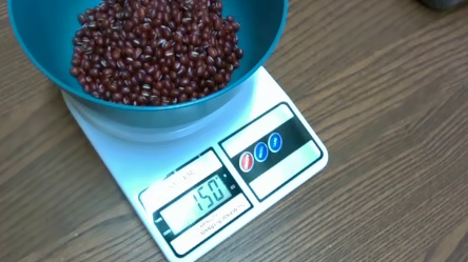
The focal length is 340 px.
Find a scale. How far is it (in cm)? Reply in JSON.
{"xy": [210, 194], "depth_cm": 25.5}
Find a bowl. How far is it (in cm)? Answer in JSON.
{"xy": [147, 25], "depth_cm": 24.0}
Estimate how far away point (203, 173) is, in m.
0.257
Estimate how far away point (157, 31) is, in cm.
24.1
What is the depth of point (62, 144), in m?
0.279
